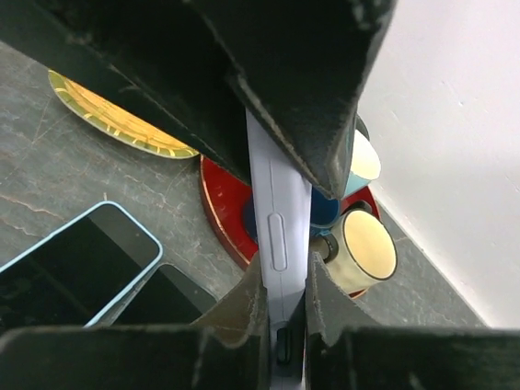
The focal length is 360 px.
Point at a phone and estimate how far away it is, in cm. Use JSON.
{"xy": [80, 269], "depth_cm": 29.0}
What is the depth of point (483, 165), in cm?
56.4
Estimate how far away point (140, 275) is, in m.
0.32
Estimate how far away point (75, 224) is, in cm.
30.4
